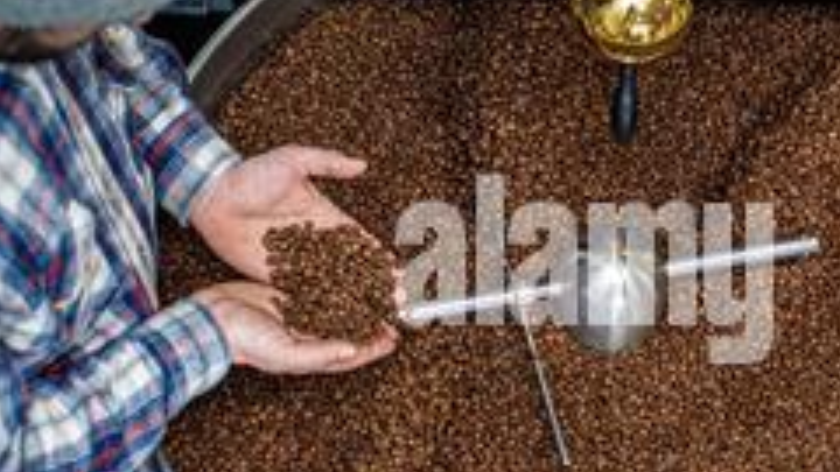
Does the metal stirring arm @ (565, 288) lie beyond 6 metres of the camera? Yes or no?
No.
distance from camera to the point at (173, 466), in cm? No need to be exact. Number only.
263
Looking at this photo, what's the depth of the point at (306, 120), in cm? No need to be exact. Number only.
283
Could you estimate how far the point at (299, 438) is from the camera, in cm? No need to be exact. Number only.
265
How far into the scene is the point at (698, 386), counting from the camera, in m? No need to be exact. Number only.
2.66
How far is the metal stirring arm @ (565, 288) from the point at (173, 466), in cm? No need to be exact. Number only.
44
